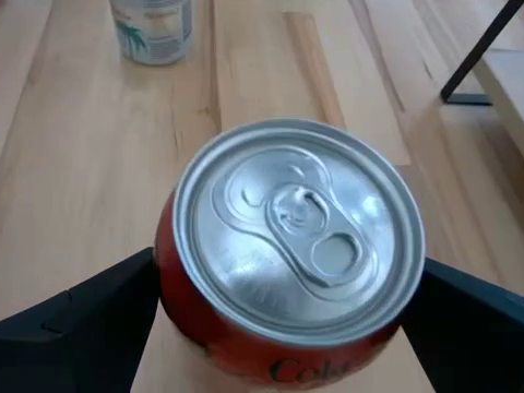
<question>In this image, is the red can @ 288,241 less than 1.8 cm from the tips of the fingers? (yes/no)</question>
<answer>no</answer>
